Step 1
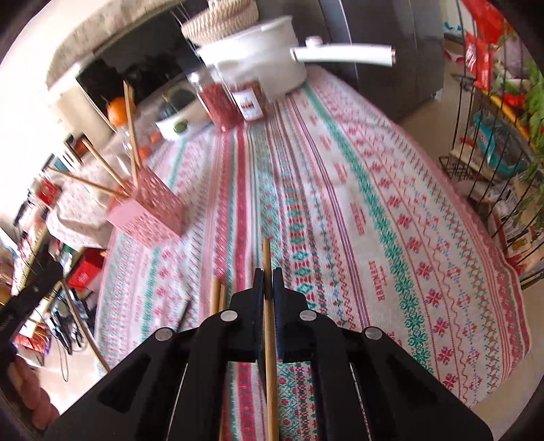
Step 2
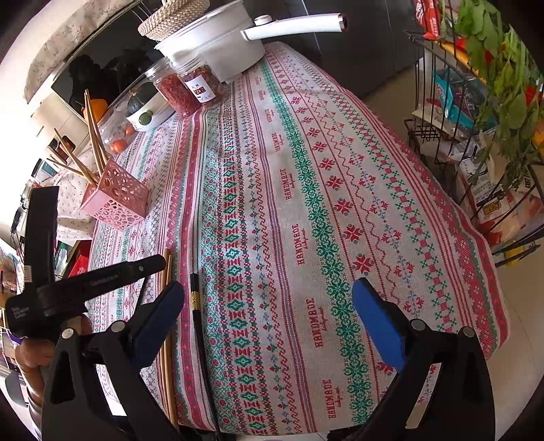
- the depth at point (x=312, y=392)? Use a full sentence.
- Point (x=312, y=392) has a depth from the camera of 12.8cm.
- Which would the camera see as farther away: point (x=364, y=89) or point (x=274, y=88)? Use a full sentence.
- Depth comparison of point (x=364, y=89) and point (x=274, y=88): the farther is point (x=364, y=89).
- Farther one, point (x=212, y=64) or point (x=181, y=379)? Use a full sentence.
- Between point (x=212, y=64) and point (x=181, y=379), the greater distance from the camera belongs to point (x=212, y=64).
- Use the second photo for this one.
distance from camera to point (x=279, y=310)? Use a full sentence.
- The depth at point (x=279, y=310) is 16.9cm.
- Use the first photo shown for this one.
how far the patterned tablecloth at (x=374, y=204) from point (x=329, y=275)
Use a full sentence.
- The patterned tablecloth at (x=374, y=204) and point (x=329, y=275) sit about 9.8cm from each other.
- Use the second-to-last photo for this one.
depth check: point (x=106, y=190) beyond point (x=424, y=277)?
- Yep
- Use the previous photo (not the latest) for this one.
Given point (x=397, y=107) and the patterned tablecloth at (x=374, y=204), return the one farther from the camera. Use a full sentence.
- Between point (x=397, y=107) and the patterned tablecloth at (x=374, y=204), the more distant from the lens is point (x=397, y=107).
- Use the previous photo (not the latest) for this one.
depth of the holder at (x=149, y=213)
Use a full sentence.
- The range from the camera to the holder at (x=149, y=213) is 24.4cm.
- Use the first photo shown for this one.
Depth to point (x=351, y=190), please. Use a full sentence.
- The estimated depth of point (x=351, y=190) from the camera is 23.7cm.
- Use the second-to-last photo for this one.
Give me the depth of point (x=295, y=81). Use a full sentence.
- The depth at point (x=295, y=81) is 40.0cm.
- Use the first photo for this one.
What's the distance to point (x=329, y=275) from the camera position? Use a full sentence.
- The estimated depth of point (x=329, y=275) from the camera is 19.6cm.
